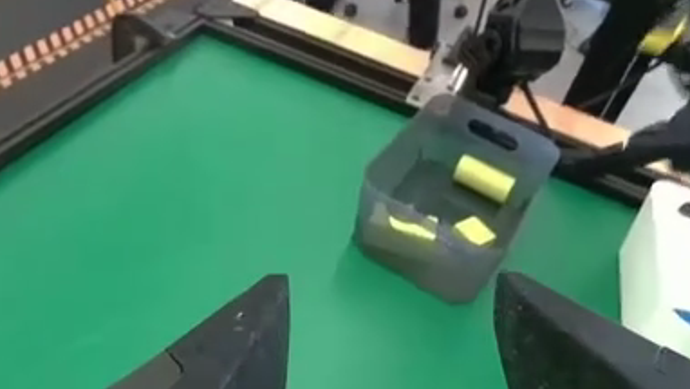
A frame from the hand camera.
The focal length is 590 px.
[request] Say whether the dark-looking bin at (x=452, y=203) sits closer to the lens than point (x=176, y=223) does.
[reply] no
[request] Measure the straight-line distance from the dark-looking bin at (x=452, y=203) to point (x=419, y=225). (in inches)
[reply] approx. 5.4 in
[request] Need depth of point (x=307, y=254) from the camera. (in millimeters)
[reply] approx. 517 mm
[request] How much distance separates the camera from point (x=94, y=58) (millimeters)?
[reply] approx. 2074 mm
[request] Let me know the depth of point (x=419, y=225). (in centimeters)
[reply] approx. 47.5 cm
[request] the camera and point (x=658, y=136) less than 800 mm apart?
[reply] yes
